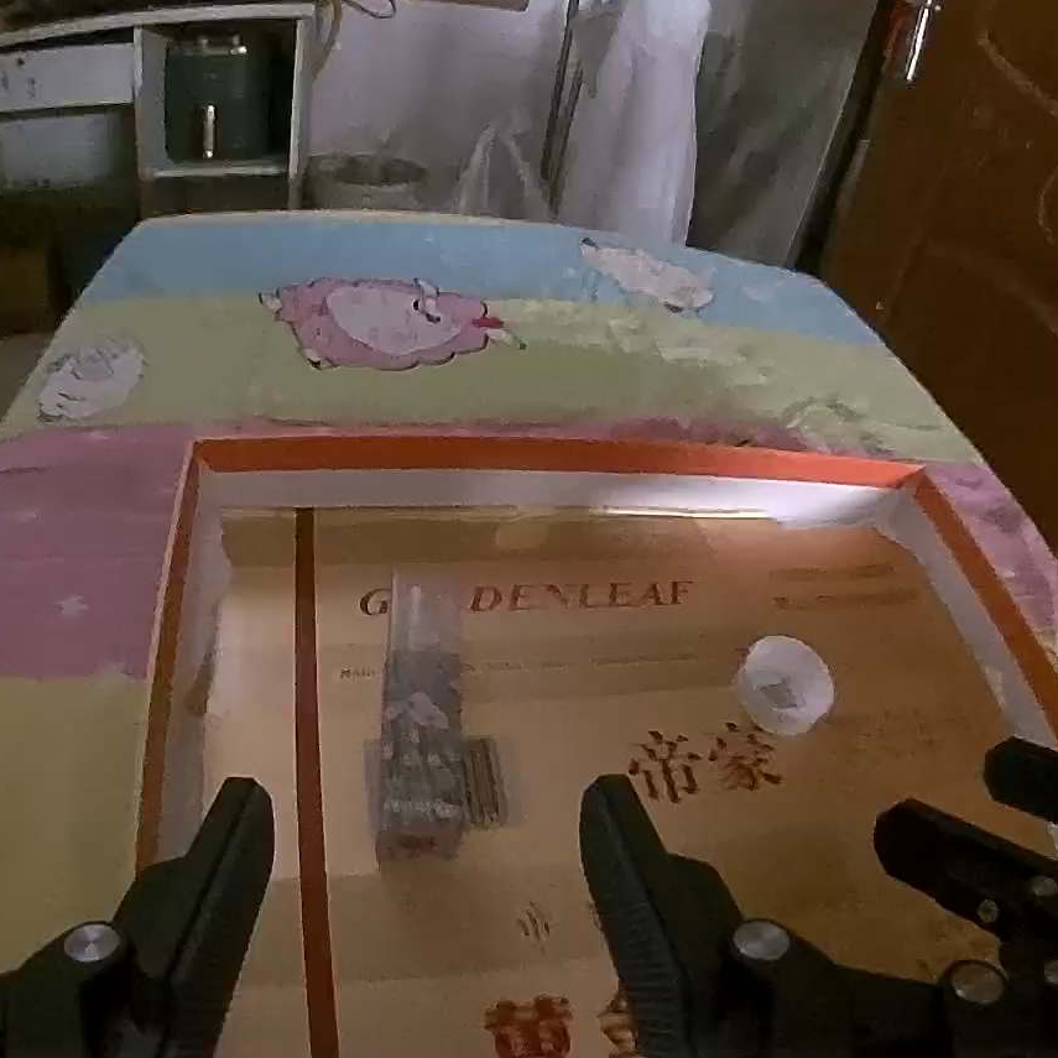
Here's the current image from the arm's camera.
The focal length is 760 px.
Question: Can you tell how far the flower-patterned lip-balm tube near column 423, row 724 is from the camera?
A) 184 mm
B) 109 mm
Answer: A

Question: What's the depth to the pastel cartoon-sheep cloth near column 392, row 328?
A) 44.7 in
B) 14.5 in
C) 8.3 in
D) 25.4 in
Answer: B

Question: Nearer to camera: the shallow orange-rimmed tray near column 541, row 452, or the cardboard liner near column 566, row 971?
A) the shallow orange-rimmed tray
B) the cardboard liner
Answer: B

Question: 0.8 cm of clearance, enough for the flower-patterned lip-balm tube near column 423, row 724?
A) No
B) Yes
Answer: A

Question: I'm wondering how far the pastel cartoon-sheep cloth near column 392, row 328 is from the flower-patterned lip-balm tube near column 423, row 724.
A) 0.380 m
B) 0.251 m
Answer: B

